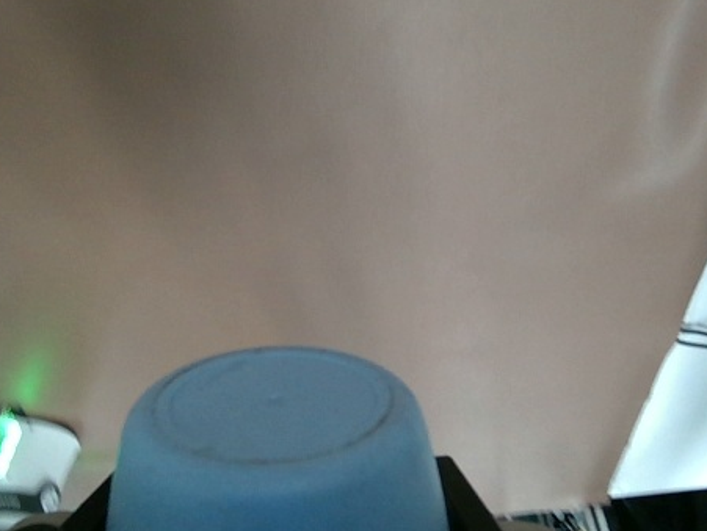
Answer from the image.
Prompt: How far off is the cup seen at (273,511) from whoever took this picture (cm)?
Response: 9.6 cm

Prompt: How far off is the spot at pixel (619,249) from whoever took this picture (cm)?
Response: 70.6 cm

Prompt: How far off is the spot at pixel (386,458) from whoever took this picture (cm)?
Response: 10.6 cm

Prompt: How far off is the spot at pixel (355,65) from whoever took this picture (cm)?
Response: 49.8 cm

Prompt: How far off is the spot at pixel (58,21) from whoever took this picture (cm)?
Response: 45.0 cm

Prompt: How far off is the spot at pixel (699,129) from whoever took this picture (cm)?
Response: 57.5 cm

